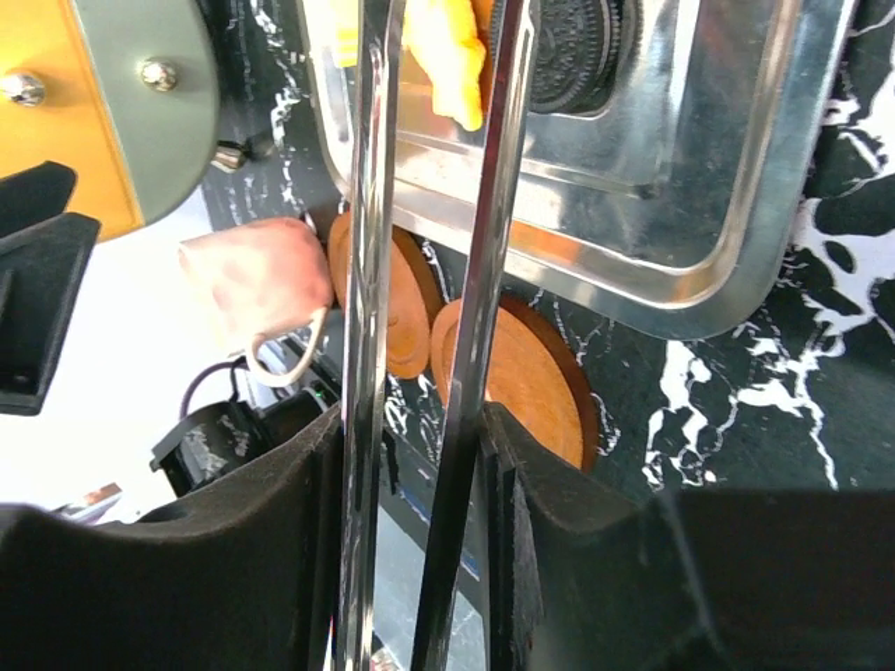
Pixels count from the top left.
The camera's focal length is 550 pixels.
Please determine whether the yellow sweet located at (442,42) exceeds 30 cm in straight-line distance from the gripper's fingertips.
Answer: no
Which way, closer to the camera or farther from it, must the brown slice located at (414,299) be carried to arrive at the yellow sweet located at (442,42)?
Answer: closer
